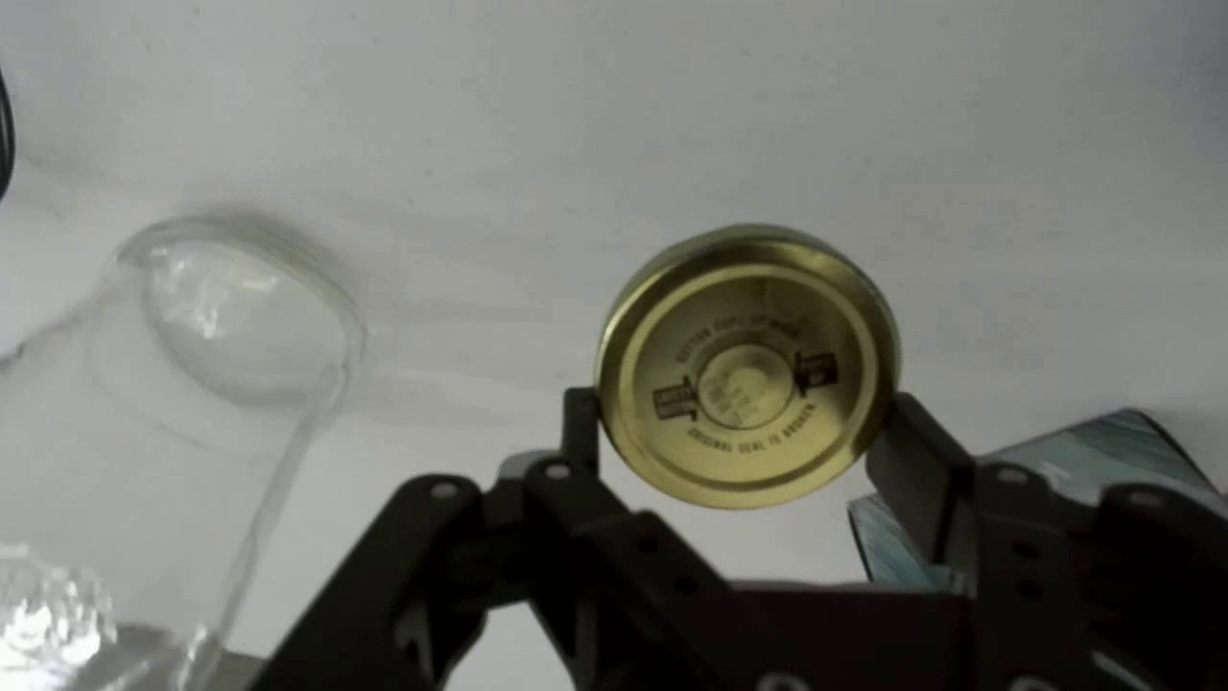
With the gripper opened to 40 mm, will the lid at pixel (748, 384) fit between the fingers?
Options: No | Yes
No
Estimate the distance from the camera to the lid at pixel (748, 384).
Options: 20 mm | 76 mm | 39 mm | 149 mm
149 mm
